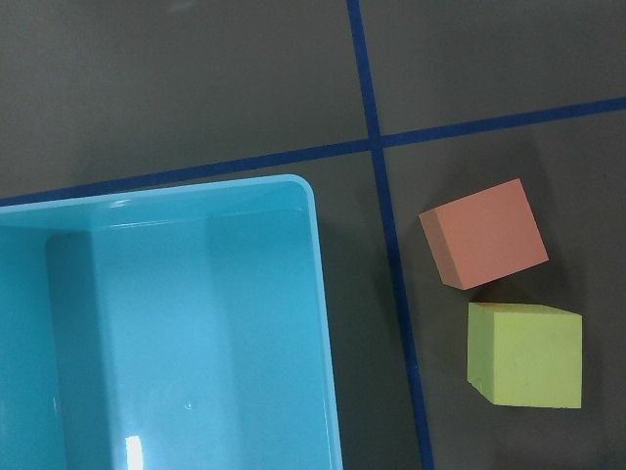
Query: What's the range from the camera to point x=284, y=368? (in centimeters) Reply in plain English.
Result: It's 37.7 cm away.
Query: Point x=395, y=421 is how far from the camera? (in centimeters) Reply in plain English.
Result: It's 37.4 cm away.
Query: How far away does point x=531, y=86 sit from the point where this was shot? (in centimeters) Reply in plain English.
Result: Depth: 37.2 cm.
Query: Looking at this photo, what's the depth of point x=215, y=302? (in centimeters) Reply in plain English.
Result: Depth: 37.9 cm.
Query: What distance separates point x=517, y=186 from the camera? (in centimeters) Reply in plain English.
Result: 32.0 cm, roughly.
Query: I'm checking: point x=522, y=370 further than 13 cm from the camera?
Result: yep
Query: distance from camera to point x=195, y=111? (in centimeters) Reply in plain English.
Result: I'd estimate 38.3 cm.
